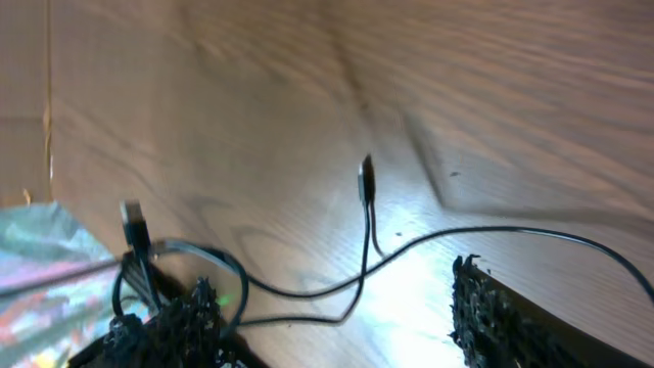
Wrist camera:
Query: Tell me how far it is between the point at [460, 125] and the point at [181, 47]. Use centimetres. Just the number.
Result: 38.5
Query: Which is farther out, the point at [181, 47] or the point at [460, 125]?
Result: point at [181, 47]
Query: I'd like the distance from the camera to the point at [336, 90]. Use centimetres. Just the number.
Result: 34.1
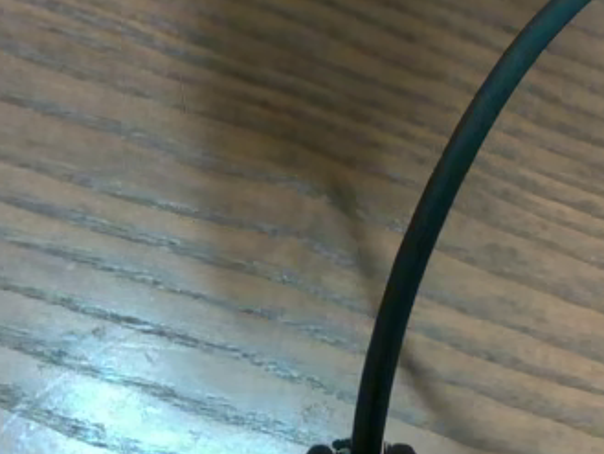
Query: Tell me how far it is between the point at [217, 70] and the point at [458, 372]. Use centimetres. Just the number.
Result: 9.6
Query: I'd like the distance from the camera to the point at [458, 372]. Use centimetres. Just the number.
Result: 15.4
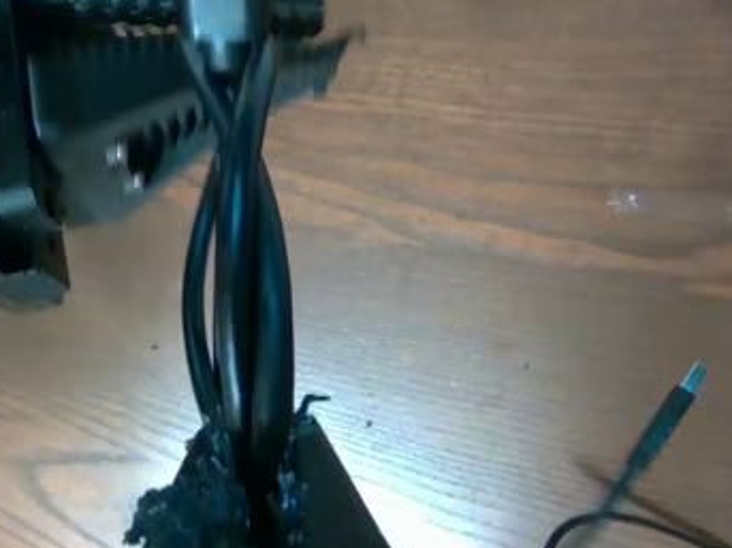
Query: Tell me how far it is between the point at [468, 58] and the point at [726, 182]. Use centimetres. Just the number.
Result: 15.6
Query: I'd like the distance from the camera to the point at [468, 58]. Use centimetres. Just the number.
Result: 43.4
